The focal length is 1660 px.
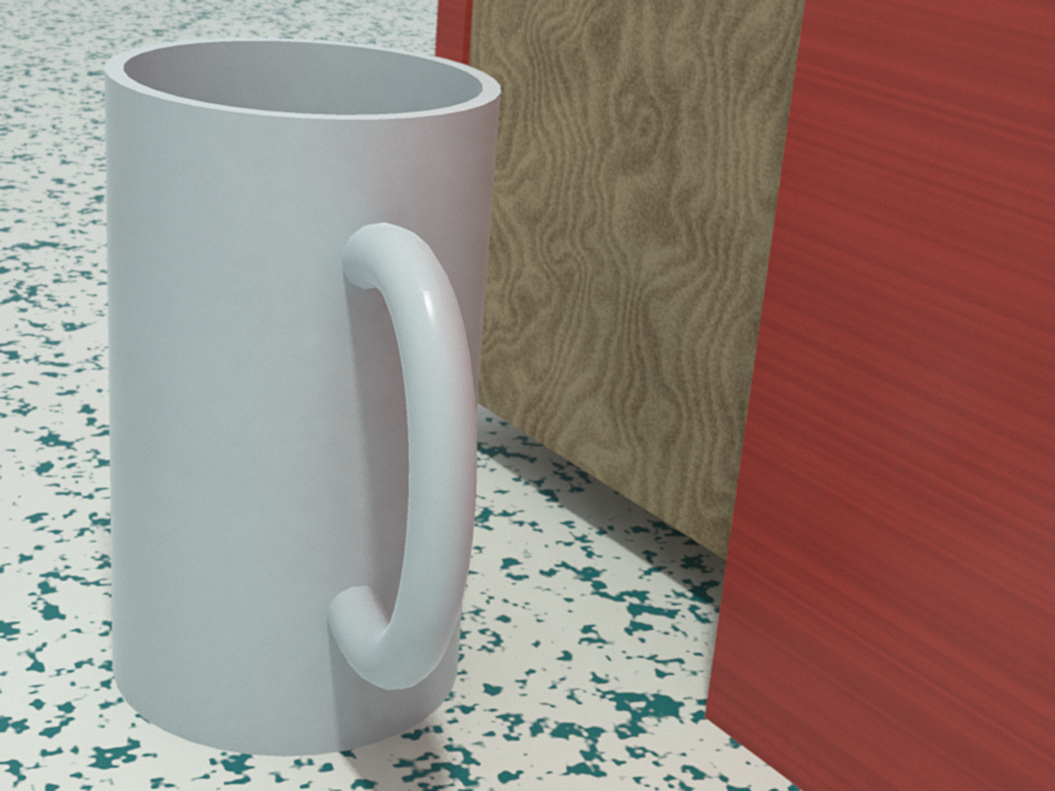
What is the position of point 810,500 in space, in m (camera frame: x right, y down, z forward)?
(0.048, 0.018, 0.281)

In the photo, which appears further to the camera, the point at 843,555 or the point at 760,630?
the point at 760,630

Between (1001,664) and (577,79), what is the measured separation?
6.42 inches

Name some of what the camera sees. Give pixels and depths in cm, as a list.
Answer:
- mug (293,383): 26.5 cm

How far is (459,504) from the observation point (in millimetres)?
241

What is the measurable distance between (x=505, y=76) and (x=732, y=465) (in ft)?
0.355

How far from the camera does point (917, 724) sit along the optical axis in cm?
26.9

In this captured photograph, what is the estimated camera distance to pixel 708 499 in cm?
34.3

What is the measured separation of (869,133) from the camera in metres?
0.258

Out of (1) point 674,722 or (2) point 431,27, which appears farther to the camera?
(2) point 431,27

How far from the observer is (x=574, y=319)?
1.218ft

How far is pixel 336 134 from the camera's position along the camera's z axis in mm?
251

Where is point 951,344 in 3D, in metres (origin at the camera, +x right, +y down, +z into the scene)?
(0.064, -0.008, 0.250)

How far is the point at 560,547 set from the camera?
374mm

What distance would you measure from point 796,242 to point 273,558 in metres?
0.101

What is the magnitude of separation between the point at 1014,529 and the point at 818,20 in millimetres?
85

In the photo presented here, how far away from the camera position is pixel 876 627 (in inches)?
10.73

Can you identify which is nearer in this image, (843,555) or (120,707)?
(843,555)
